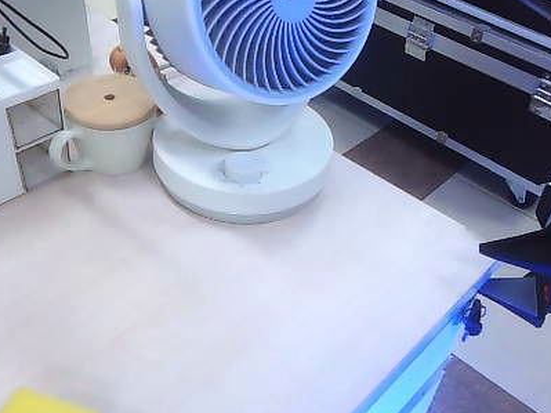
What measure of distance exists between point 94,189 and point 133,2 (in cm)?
21.8

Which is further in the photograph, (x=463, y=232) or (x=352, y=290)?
(x=463, y=232)

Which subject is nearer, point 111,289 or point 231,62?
point 231,62

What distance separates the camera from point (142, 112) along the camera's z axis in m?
0.67

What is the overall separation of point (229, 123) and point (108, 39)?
359 mm

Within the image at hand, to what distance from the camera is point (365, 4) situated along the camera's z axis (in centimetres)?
58.7

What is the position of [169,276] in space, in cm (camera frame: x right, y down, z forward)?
(-10.4, 6.9, 60.8)

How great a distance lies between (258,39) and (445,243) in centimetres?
30.2

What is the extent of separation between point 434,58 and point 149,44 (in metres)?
1.36

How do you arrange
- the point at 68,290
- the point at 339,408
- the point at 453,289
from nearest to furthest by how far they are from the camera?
the point at 339,408 < the point at 68,290 < the point at 453,289

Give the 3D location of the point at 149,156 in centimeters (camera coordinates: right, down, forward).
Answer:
(-14.6, -5.8, 72.4)

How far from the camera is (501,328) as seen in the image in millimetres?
1542

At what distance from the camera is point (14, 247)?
61.9 cm

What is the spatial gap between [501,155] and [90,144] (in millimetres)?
1423

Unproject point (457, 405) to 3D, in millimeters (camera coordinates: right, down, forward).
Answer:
(393, 429, 1376)

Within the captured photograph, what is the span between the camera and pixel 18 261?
1.987ft

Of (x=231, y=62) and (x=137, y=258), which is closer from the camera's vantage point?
(x=231, y=62)

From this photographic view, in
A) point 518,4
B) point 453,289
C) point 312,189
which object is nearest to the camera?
point 453,289

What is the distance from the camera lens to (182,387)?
0.52 meters

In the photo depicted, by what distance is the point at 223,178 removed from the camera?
0.65m

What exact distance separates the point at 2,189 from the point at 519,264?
52.8 centimetres

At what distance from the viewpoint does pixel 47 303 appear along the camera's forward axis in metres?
0.57

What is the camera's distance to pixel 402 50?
1.91m
